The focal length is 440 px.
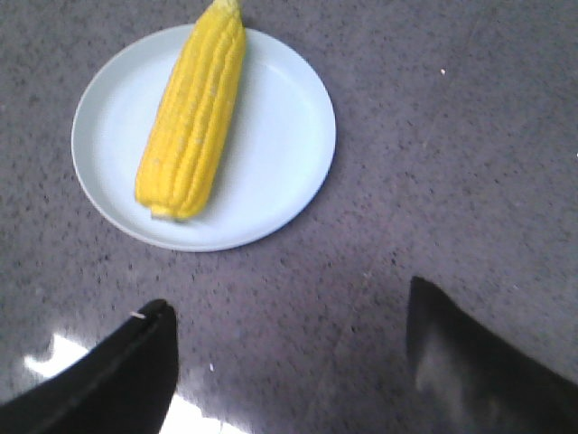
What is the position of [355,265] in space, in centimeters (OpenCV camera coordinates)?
(4.8, 4.1, 30.9)

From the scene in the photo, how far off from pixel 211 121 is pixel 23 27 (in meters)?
0.20

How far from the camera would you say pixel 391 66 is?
0.37 metres

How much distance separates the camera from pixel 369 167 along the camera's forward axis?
1.099ft

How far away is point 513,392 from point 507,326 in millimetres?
261

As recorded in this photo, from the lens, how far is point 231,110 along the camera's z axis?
31.5 cm

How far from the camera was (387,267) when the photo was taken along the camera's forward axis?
31.0 cm

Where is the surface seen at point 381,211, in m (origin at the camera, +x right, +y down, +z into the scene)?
(0.069, 0.003, 0.324)

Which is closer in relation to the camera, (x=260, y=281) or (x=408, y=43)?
(x=260, y=281)

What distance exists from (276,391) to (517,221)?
0.21 metres

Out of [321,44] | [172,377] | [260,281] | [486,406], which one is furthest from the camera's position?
[321,44]

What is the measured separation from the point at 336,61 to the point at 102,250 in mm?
231

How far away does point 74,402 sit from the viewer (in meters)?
0.07

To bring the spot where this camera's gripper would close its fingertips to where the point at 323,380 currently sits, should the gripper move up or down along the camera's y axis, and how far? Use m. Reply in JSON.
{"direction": "down", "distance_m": 0.078}

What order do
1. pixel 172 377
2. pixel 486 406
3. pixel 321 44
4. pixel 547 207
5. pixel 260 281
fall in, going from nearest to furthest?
pixel 486 406, pixel 172 377, pixel 260 281, pixel 547 207, pixel 321 44

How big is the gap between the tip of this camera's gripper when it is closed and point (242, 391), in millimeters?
186

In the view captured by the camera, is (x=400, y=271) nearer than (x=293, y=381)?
No

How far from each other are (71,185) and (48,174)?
0.066 ft

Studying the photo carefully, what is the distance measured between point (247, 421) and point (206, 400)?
0.03 m

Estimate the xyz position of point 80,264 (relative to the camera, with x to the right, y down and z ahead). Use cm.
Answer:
(-13.9, 3.9, 30.3)

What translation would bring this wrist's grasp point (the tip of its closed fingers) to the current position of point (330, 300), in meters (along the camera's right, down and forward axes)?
(0.027, 0.032, 0.184)

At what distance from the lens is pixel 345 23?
1.244 feet

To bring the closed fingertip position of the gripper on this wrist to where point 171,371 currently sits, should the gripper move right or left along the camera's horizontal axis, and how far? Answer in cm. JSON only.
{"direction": "left", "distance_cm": 3.1}

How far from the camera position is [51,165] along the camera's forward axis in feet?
1.07

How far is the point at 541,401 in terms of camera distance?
0.07 meters

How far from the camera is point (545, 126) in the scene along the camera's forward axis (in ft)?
1.16

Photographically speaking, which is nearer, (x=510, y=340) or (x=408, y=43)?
(x=510, y=340)
